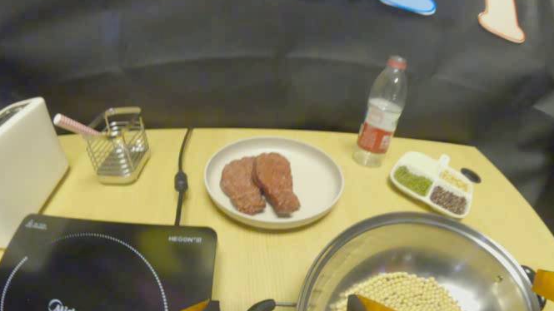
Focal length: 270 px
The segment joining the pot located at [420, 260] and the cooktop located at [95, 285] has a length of 36 cm.
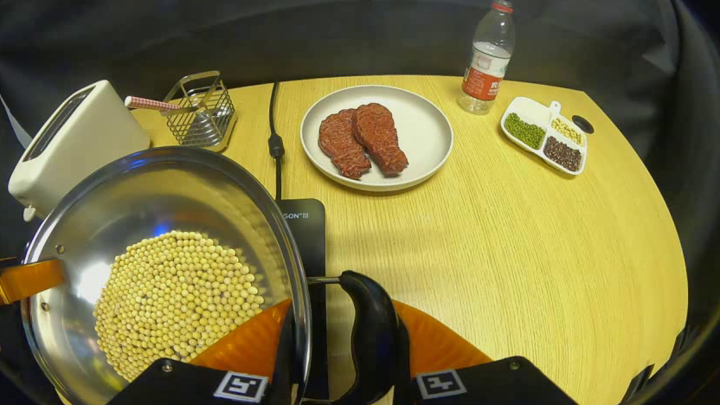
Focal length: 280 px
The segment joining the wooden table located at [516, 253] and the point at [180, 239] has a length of 36 cm.
